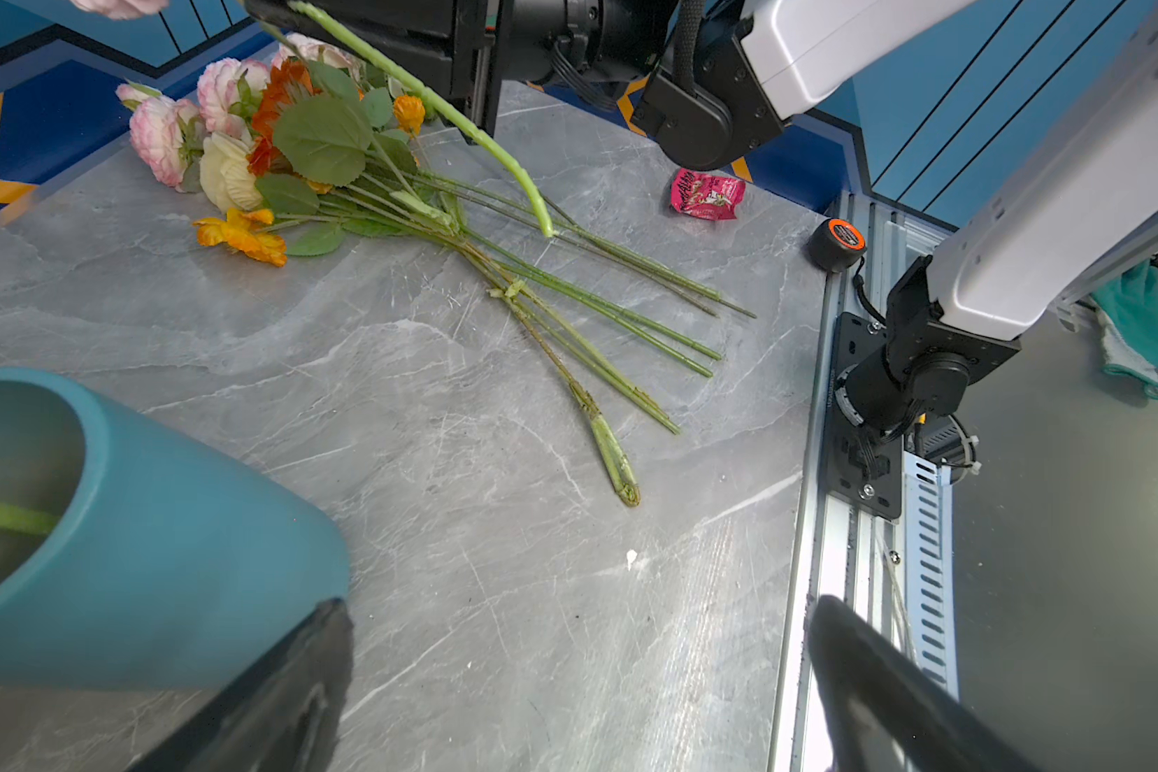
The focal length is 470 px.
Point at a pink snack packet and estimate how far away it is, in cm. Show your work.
Position in the image: (705, 196)
Opposite edges: (670, 189), (740, 202)
Apparent span = √((740 − 670)² + (202 − 189)²) = 71 px
Actual span ≈ 8.1 cm
Depth = focal length × actual span ÷ apparent span = 470 × 8.1 ÷ 71 = 53.6 cm
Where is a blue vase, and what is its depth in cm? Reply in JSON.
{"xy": [187, 560], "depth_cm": 16.0}
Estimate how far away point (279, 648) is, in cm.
7.6
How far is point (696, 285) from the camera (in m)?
0.491
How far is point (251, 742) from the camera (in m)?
0.063
